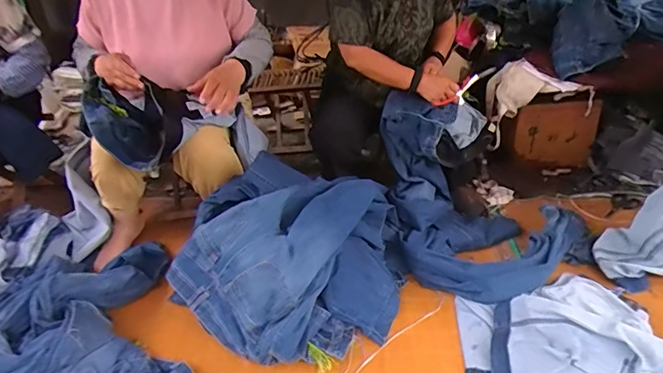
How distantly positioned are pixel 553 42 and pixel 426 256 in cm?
87.1

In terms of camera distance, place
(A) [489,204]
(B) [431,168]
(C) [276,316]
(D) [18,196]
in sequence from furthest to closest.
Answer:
(D) [18,196] → (A) [489,204] → (B) [431,168] → (C) [276,316]

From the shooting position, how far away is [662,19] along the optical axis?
5.993 feet

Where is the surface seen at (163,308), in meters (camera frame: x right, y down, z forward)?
(-0.465, 0.337, 1.317)

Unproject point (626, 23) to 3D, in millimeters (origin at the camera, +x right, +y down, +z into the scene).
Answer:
(1091, -604, 1767)

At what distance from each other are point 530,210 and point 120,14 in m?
1.446

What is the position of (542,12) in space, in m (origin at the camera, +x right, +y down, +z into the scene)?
(0.756, -0.625, 1.711)

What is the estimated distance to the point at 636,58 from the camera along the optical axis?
187.8 centimetres

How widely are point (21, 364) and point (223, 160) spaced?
68.9 cm

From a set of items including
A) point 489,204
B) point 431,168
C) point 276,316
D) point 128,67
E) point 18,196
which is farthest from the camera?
point 18,196

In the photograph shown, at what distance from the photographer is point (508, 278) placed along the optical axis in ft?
3.987

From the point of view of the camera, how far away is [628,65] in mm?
1920

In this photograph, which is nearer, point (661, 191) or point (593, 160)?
point (661, 191)

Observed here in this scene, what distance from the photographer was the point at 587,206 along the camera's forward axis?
169.2cm

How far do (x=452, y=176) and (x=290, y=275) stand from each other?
28.46 inches

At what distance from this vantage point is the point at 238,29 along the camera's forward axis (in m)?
1.485

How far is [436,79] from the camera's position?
4.733 ft

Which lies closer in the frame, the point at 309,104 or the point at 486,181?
the point at 486,181

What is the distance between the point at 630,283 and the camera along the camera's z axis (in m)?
1.318

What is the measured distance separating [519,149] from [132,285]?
4.948 feet

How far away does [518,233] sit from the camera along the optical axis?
1.510 metres

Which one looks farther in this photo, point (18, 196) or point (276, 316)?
point (18, 196)

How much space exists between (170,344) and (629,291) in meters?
1.243
